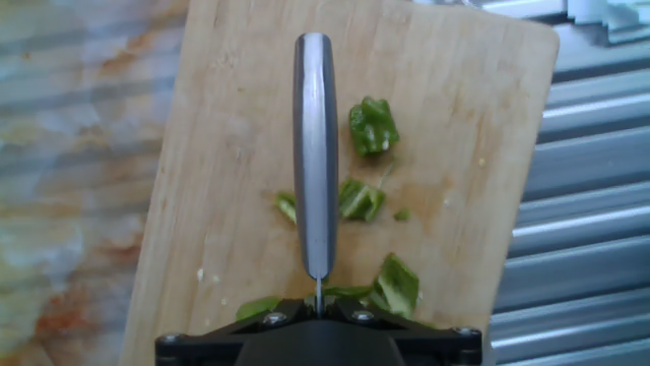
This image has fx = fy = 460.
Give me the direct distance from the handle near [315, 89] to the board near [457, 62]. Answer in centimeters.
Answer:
approximately 17cm
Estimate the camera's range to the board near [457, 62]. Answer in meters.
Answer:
approximately 0.30m
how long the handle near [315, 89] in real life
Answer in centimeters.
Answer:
approximately 8cm
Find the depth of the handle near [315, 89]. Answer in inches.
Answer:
approximately 6in
